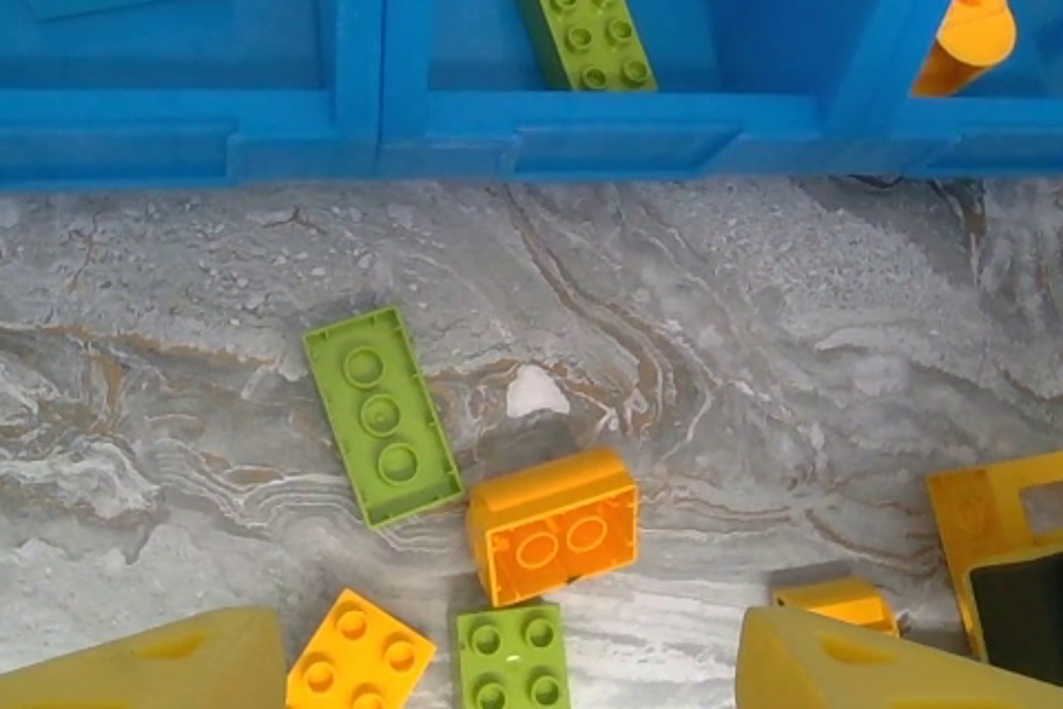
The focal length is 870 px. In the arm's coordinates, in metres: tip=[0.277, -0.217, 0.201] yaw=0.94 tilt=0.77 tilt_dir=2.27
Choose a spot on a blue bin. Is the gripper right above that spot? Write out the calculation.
Blue bin: at (357, 129)
Spot straight below the gripper: (377, 618)
Offset right in the picture ≈ -0.014 m
Offset up in the picture ≈ 0.130 m
Picture right, in the arm's axes = (cos(yaw), sin(yaw)) = (cos(0.94), sin(0.94)) = (0.590, 0.808)
Picture up, in the arm's axes = (-sin(yaw), cos(yaw)) = (-0.808, 0.590)
Move = offset right × picture right + offset up × picture up = -0.014 × (0.590, 0.808) + 0.130 × (-0.808, 0.590) = (-0.113, 0.065) m
New position = tip + move = (0.277, -0.217) + (-0.113, 0.065) = (0.164, -0.152) m
Length of the move = √((-0.113)² + 0.065²) = 0.130 m
Lined up (within 0.02 m)? 0.130 ≥ 0.02, so no
